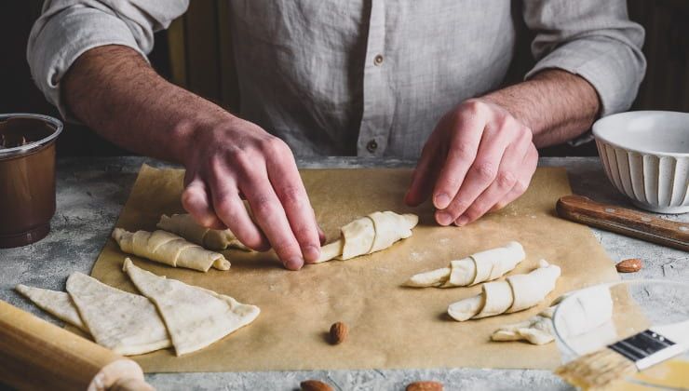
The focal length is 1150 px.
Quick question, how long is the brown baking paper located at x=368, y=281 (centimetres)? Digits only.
43.1
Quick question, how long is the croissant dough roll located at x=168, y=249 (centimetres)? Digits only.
10.3
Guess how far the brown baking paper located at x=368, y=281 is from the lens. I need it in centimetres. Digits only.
96.7
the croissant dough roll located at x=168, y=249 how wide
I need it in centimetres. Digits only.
2.6
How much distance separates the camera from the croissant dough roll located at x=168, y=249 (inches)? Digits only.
39.0
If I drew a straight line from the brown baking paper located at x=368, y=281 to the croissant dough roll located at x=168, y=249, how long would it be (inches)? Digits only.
6.8
